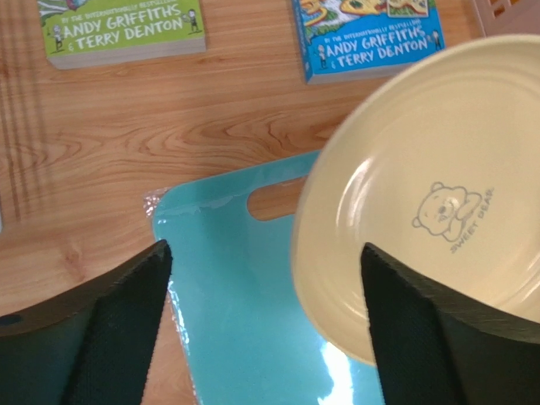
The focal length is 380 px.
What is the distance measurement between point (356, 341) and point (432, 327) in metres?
0.14

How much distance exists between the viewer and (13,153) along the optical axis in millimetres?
316

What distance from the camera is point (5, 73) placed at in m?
0.32

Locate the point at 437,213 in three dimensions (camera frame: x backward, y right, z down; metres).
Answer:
(-0.217, 0.096, 0.006)

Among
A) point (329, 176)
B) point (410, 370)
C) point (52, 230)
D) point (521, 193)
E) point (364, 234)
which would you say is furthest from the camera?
point (52, 230)

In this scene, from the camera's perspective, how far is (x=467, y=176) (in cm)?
21.4

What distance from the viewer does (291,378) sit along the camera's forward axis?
335 millimetres

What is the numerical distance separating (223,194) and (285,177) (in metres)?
0.06

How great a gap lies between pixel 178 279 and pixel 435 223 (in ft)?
0.70

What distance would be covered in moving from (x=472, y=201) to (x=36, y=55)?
360 millimetres

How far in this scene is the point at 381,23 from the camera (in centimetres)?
35.2

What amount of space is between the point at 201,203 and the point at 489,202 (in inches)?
8.69

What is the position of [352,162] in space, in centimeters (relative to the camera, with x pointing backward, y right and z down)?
(-18.7, 4.0, -2.0)

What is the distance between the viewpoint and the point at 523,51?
17.5 centimetres

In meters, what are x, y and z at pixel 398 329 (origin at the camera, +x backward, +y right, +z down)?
(-0.105, 0.036, 0.035)

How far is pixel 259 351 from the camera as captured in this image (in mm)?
333

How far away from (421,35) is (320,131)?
129mm

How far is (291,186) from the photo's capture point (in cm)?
35.1

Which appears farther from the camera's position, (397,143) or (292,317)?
(292,317)

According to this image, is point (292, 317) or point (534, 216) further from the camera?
point (292, 317)

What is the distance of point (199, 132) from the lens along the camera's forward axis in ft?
1.12

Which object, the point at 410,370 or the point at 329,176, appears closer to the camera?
the point at 410,370

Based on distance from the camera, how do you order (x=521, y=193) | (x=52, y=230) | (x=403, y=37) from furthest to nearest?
1. (x=403, y=37)
2. (x=52, y=230)
3. (x=521, y=193)
